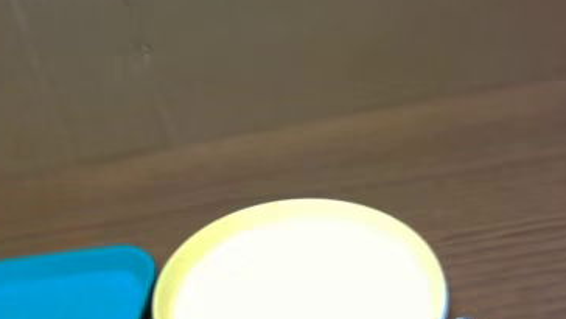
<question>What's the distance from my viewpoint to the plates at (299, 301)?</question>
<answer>I'd estimate 13.6 inches.</answer>
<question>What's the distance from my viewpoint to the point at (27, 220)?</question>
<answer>I'd estimate 21.0 inches.</answer>
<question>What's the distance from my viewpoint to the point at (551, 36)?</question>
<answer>I'd estimate 22.8 inches.</answer>
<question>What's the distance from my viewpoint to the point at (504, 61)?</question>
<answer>I'd estimate 23.2 inches.</answer>
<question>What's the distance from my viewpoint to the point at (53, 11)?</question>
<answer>I'd estimate 22.2 inches.</answer>
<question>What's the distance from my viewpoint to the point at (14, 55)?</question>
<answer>I'd estimate 23.0 inches.</answer>
